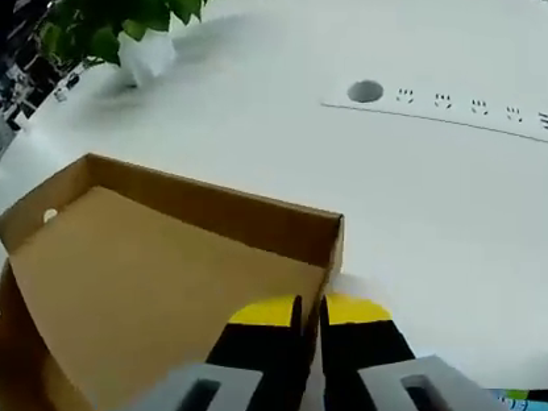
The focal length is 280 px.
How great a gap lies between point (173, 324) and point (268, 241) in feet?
0.277

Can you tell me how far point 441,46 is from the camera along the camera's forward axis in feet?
1.081

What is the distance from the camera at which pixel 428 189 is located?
0.229 m

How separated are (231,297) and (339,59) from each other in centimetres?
37.4

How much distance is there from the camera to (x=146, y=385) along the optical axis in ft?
0.404

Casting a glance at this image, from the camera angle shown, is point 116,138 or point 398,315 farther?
point 116,138

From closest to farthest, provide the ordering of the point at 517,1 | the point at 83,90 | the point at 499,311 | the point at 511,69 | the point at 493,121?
the point at 499,311 < the point at 493,121 < the point at 511,69 < the point at 517,1 < the point at 83,90

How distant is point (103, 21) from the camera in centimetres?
34.1

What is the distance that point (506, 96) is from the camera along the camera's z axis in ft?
0.804

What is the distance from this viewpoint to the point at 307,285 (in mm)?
167

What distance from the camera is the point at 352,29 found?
42.4 centimetres

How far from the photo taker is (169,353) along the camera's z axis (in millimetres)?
138

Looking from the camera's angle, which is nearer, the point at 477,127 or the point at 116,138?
the point at 477,127

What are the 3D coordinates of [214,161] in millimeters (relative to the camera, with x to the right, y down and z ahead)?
(-75, -53, 337)

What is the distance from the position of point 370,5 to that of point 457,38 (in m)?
0.239

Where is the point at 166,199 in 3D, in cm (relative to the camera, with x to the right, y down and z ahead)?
(-9.1, -0.3, 22.2)

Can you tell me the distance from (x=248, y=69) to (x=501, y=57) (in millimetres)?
436

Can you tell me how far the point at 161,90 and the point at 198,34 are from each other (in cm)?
27.9

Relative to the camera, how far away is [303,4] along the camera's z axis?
570 millimetres

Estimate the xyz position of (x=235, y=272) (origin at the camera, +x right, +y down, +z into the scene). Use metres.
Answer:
(-0.026, 0.045, 0.181)

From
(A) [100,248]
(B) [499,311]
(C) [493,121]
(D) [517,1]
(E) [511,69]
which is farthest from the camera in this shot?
(D) [517,1]

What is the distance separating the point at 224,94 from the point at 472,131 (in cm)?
36.2
